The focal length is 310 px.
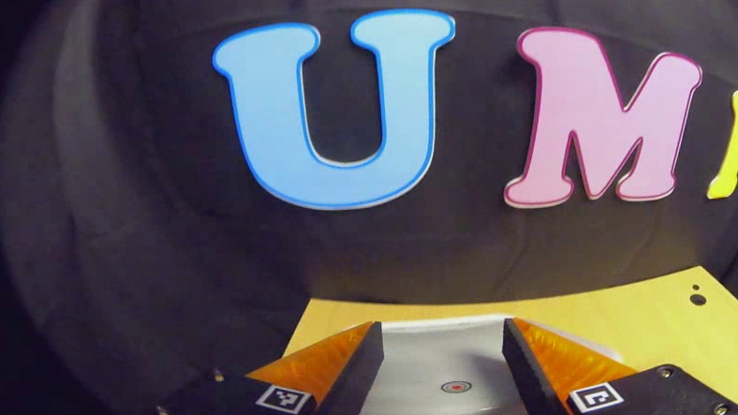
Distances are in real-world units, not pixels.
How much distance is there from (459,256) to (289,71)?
438 mm

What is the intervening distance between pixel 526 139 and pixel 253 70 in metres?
0.403

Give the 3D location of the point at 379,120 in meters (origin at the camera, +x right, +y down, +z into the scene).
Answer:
(0.011, -0.132, 0.387)

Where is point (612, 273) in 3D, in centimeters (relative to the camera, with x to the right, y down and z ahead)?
(53.8, 18.9, 50.5)

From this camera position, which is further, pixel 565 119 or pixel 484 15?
pixel 565 119

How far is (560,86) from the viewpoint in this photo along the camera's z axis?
31.2cm

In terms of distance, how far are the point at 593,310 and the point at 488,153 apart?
1.711 ft

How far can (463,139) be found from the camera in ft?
1.279

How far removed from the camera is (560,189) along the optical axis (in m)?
0.400

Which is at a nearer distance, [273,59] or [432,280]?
[273,59]

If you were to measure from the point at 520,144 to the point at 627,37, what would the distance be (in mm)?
266

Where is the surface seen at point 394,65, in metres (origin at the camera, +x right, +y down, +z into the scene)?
(0.025, -0.205, 0.342)

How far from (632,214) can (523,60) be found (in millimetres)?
394

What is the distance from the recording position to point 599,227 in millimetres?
434

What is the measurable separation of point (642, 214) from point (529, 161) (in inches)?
11.89

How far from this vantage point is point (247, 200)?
0.492 m

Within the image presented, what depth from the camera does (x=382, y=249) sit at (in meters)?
0.526

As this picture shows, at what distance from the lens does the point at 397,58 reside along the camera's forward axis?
13.25 inches

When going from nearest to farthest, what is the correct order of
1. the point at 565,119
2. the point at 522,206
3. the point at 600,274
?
1. the point at 565,119
2. the point at 522,206
3. the point at 600,274

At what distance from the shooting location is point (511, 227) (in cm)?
46.1

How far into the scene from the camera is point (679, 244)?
0.425 meters

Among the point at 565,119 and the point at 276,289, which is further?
the point at 276,289

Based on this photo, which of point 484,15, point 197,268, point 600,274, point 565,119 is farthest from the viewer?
point 197,268
